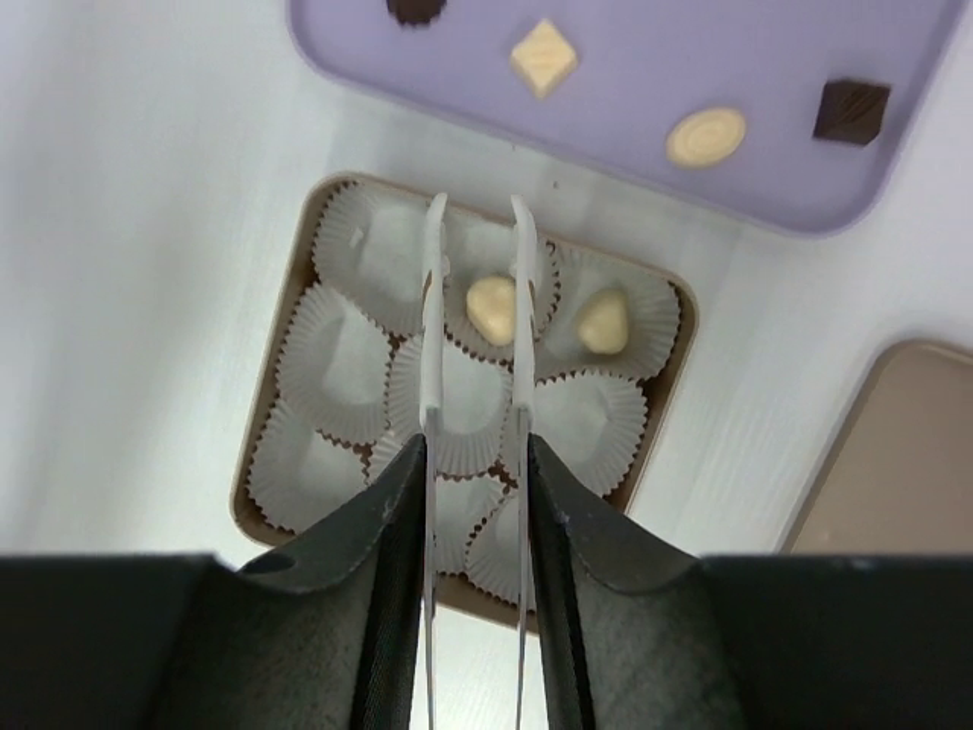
Horizontal move in the image needed to bring the white crinkled paper cup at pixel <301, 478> to the lilac tray at pixel <660, 61>: right.
Considering only the image's vertical axis, the way the lilac tray at pixel <660, 61> lies from the white crinkled paper cup is up.
